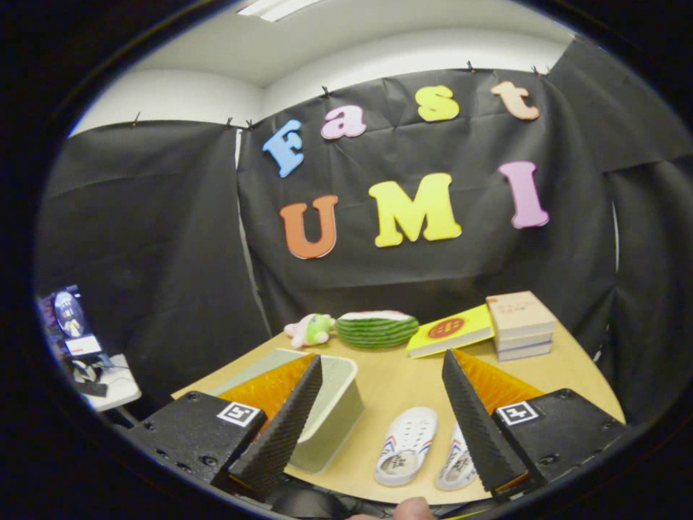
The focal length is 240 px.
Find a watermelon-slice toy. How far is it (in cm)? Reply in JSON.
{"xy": [376, 329], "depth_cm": 76.3}
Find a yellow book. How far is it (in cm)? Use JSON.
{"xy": [451, 332], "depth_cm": 69.2}
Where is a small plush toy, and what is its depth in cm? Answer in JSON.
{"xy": [310, 330], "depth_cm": 90.2}
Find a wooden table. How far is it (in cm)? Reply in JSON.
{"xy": [413, 383], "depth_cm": 53.1}
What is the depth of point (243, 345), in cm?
125.3
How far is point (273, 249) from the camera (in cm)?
138.5
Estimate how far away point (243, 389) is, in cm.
9.2
